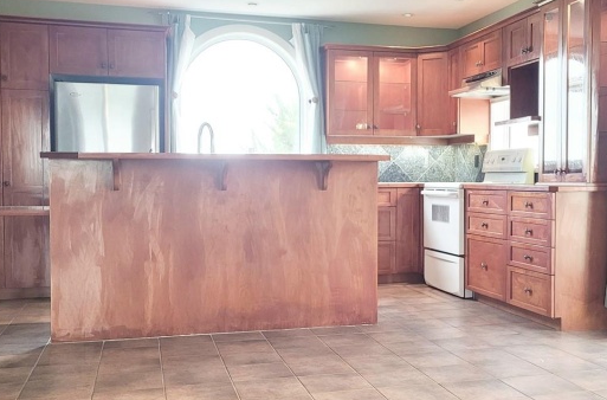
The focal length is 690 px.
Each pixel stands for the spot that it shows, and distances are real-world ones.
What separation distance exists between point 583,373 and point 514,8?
3.93 meters

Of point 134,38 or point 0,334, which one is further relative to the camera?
point 134,38

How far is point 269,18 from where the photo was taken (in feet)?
22.8

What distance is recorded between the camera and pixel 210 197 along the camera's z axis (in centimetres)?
447

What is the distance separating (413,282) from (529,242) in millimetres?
2166

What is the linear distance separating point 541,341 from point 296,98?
386 centimetres

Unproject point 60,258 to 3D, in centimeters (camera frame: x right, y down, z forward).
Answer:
(-144, 35, 430)

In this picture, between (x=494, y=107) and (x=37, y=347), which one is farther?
(x=494, y=107)

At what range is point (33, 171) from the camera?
19.8 ft

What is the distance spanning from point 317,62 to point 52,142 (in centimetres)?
256

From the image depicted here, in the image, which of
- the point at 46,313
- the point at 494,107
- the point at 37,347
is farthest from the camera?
the point at 494,107

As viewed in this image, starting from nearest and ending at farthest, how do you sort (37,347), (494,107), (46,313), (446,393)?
(446,393) → (37,347) → (46,313) → (494,107)

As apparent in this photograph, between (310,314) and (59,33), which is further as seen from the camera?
(59,33)

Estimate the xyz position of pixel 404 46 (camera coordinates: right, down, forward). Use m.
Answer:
(1.05, -1.59, 7.11)

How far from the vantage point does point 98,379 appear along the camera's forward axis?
349 cm

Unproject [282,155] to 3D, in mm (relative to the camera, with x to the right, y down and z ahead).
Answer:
(-128, -279, 4383)

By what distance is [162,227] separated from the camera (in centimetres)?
441

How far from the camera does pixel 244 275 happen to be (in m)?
4.53

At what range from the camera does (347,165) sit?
4.66 meters

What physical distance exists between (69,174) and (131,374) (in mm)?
1388

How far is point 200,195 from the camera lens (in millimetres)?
4457

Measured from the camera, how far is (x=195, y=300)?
14.6 feet

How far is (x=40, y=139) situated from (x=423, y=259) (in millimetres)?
3595
